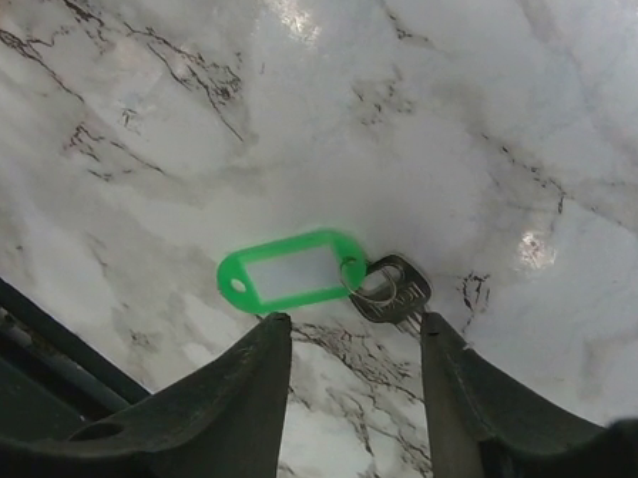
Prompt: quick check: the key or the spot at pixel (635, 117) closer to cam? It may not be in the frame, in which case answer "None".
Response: The spot at pixel (635, 117).

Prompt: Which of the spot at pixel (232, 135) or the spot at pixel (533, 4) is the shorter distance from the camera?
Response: The spot at pixel (533, 4).

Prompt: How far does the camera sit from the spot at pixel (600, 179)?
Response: 14 centimeters.

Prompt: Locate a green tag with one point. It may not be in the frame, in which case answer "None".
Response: (291, 269)

